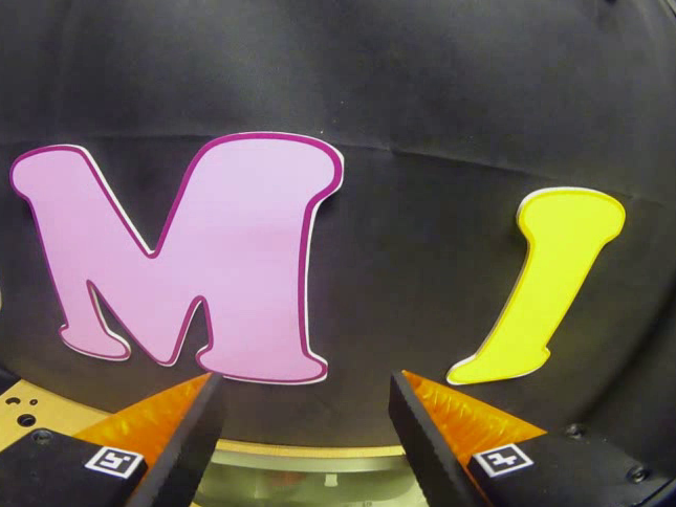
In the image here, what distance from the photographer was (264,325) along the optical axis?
318 mm

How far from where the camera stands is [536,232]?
28.2cm

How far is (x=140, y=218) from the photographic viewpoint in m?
0.260

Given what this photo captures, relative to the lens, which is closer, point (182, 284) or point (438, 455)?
point (438, 455)

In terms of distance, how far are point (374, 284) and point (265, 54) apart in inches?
9.46

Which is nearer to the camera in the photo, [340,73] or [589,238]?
[340,73]

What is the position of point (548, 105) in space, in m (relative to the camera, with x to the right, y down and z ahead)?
(0.199, -0.149, 0.236)

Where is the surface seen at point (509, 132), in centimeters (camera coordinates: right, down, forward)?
(15.1, -11.5, 24.6)

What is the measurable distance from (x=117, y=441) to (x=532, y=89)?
1.224 feet

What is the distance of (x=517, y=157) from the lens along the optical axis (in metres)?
0.256

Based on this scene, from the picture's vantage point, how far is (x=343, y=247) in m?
0.284

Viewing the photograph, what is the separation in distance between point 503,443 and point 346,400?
343 millimetres

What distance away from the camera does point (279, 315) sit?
313mm

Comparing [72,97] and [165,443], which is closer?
[165,443]

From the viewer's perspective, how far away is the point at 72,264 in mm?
276

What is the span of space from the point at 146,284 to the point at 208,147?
16.5 cm

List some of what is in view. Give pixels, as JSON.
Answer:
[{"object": "raised lid", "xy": [306, 488]}]

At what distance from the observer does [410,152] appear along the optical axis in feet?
0.826
